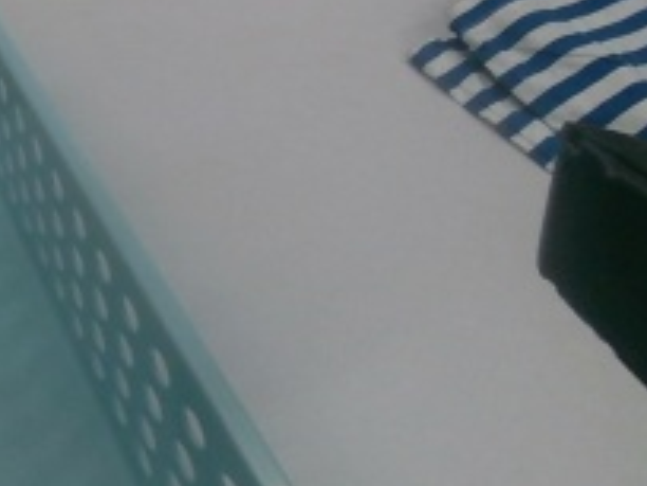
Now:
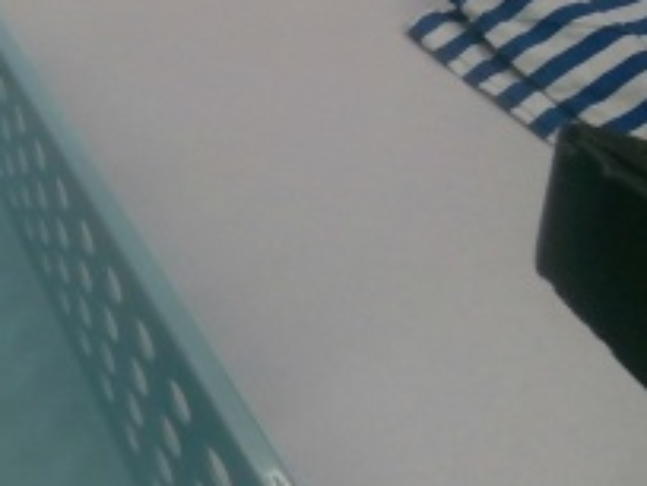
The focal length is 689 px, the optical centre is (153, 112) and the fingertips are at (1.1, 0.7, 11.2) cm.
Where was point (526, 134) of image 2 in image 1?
[525, 161]
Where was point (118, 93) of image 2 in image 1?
[125, 117]
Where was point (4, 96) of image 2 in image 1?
[21, 127]
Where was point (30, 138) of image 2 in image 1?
[47, 166]
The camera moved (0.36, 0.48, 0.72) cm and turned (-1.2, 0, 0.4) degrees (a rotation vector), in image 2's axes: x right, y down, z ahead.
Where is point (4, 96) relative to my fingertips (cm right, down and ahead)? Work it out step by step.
Same point in image 1: (21, 127)
Lens distortion: small
Corrected for the turn = (21, 127) rotated by (1.2, 0, -0.4) degrees = (21, 113)
Parallax in x = 21 − 4 = 17 px
Pixels from centre = 21 − 153 = -132 px
Depth = (focal length × move right − pixels from centre × move ahead) / parallax = (689 × 0.36 − (-132) × 0.72) / 17 = (248.04 − (-95.04)) / 17 = 343.08 / 17 = 20.2 cm
Right of the camera = (x − centre x) × depth / focal length = (4 − 153) × 20.2 / 689 = -4.4 cm
Down from the camera = (y − centre y) × depth / focal length = (96 − 112) × 20.2 / 689 = -0.5 cm
Offset = (right, down, depth) − fingertips = (-4.4, -0.5, 20.2) − (1.1, 0.7, 11.2) = (-5.5, -1.2, 9.0) cm
If I closed now, would that point be between the fingertips? no
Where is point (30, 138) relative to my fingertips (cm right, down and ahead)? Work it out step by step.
Same point in image 1: (47, 166)
Lens distortion: small
Corrected for the turn = (47, 166) rotated by (1.2, 0, -0.4) degrees = (47, 152)
Parallax in x = 47 − 30 = 17 px
Pixels from centre = 47 − 153 = -106 px
Depth = (focal length × move right − pixels from centre × move ahead) / parallax = (689 × 0.36 − (-106) × 0.72) / 17 = (248.04 − (-76.32)) / 17 = 324.36 / 17 = 19.1 cm
Right of the camera = (x − centre x) × depth / focal length = (30 − 153) × 19.1 / 689 = -3.4 cm
Down from the camera = (y − centre y) × depth / focal length = (138 − 112) × 19.1 / 689 = 0.7 cm
Offset = (right, down, depth) − fingertips = (-3.4, 0.7, 19.1) − (1.1, 0.7, 11.2) = (-4.5, 0.0, 7.9) cm
If I closed now, would that point be between the fingertips? no
